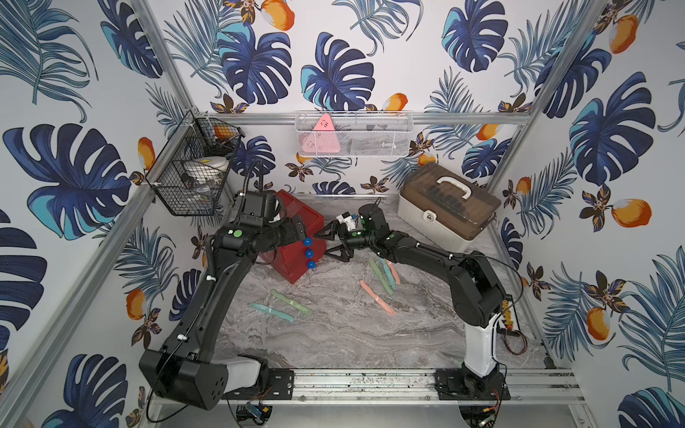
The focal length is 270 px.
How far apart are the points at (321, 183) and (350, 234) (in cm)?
51.4
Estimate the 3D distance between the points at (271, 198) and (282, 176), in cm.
65.7
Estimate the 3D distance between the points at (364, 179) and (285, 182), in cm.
36.6
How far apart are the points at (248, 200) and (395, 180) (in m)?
0.807
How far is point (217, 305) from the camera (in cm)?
44.0
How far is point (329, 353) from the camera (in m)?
0.823
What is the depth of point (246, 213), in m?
0.553
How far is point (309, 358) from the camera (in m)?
0.813
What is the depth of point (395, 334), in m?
0.855
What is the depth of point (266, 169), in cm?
116.8
